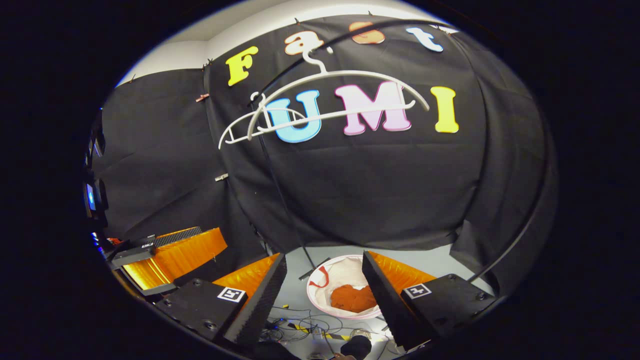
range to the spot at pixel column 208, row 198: 88.4 cm
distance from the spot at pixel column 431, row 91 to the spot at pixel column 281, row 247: 172.6 cm
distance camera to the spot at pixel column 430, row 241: 103.3 cm
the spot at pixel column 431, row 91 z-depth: 55.7 cm
